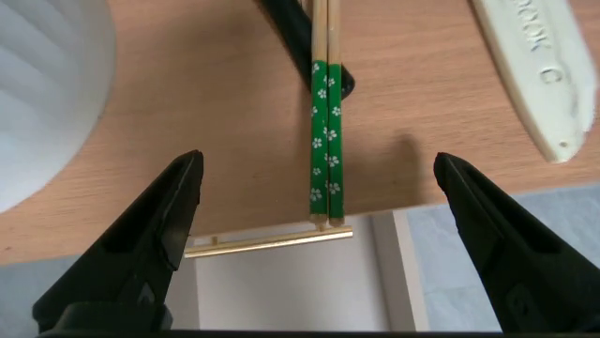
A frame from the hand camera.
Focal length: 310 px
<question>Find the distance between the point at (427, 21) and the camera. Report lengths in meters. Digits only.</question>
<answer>0.194</answer>
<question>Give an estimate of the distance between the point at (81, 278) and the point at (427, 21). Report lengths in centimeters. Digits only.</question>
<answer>21.6</answer>
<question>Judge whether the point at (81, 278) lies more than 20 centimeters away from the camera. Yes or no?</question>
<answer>no</answer>
